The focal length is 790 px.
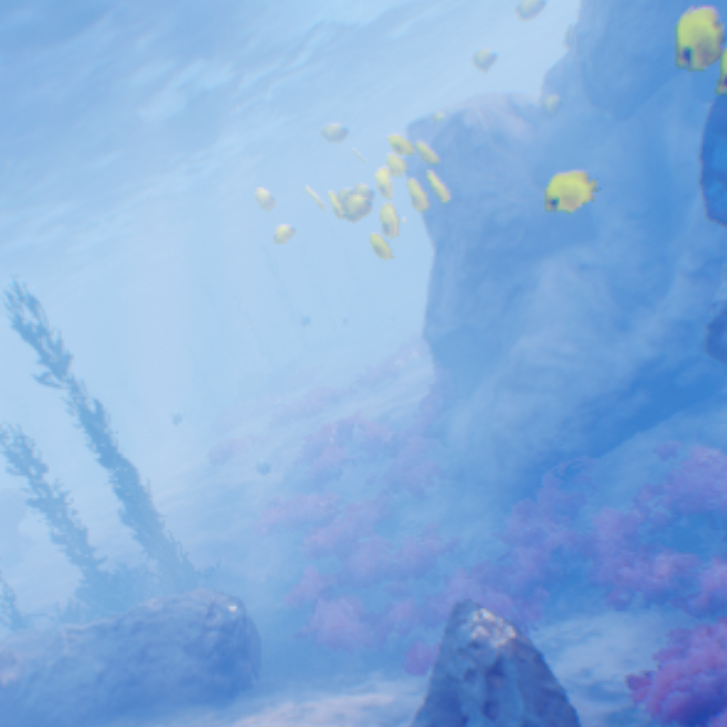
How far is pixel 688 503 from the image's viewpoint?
13612 millimetres

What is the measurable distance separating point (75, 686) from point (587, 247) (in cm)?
1379

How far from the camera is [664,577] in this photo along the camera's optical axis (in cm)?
1268

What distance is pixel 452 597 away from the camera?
595 inches

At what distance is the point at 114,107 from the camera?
1088 inches

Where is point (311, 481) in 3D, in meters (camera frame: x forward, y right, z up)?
(22.75, -1.56, -3.56)

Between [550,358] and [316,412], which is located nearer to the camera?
[550,358]

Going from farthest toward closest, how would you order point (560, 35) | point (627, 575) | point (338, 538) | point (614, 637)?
point (560, 35) > point (338, 538) > point (627, 575) > point (614, 637)

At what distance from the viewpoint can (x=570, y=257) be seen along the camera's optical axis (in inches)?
710

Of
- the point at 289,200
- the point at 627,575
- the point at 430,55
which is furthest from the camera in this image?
the point at 289,200

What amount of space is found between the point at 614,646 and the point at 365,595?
21.7 feet

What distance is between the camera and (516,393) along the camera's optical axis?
17142 millimetres

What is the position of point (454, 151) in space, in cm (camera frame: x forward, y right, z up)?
(1857, 184, 437)

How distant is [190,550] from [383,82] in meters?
35.3

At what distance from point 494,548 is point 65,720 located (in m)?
9.23

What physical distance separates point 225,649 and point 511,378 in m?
8.26

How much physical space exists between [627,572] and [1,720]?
11.2m

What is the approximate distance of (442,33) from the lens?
45.8 metres

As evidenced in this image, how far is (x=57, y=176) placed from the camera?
103ft

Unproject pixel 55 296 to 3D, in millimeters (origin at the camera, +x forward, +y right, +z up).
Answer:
(60038, -23866, 4842)

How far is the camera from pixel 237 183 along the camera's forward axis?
55886mm

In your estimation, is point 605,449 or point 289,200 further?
point 289,200
